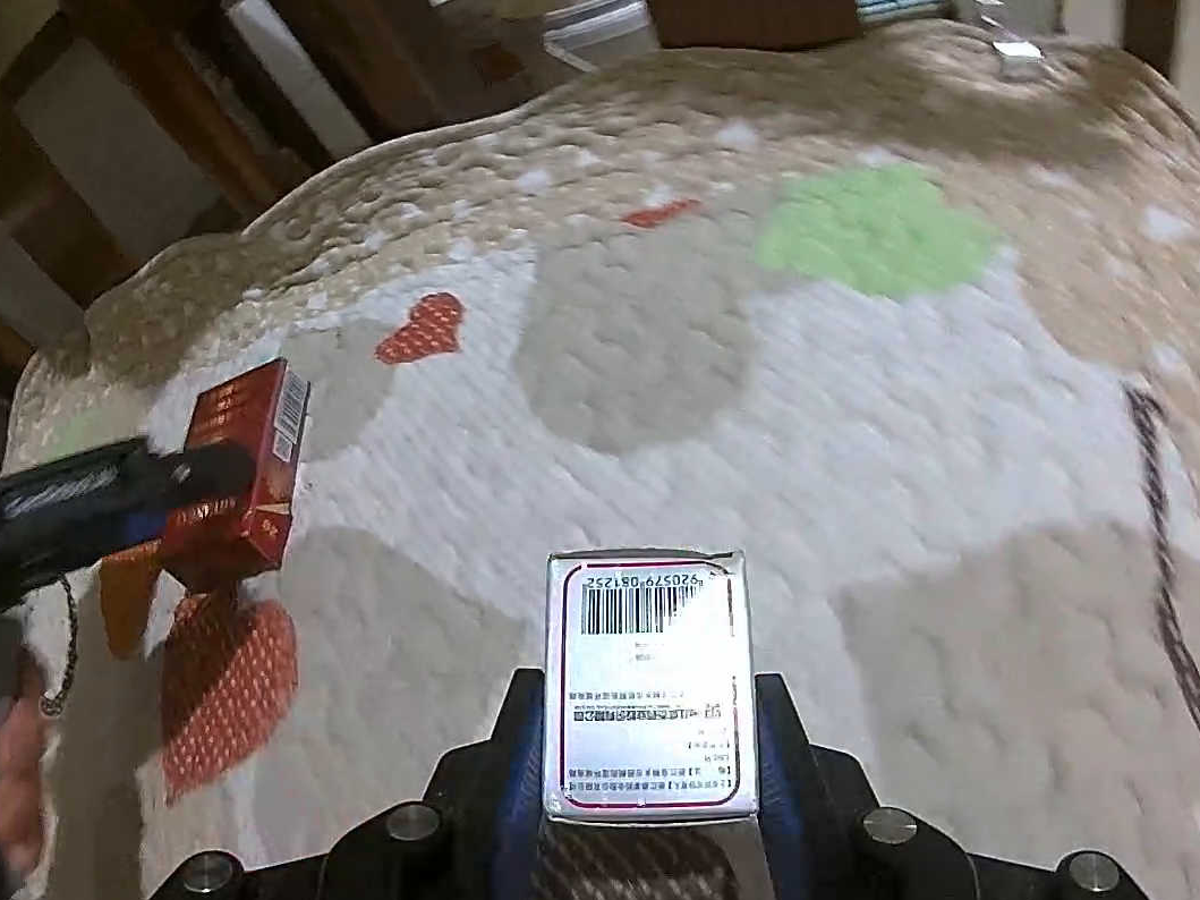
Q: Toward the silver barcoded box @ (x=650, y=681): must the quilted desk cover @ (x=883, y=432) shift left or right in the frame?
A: left
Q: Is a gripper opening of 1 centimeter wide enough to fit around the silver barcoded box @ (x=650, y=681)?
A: no
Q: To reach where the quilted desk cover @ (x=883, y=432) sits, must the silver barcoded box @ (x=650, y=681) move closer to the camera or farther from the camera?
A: farther
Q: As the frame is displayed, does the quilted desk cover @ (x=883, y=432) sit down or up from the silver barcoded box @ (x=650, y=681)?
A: up
